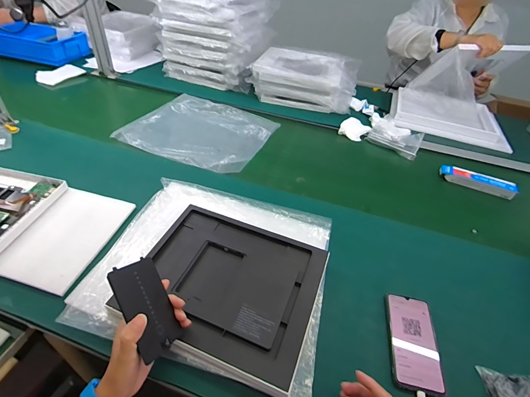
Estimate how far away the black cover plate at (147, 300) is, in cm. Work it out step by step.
Edge pixels: (114, 267), (154, 361)
Actual size ≈ 13.5 cm
Size in the image = √((154 - 114)² + (361 - 267)²) = 102 px
Focal length ≈ 300 px
Depth = focal length × actual size / size in the image = 300 × 13.5 / 102 = 39.7 cm
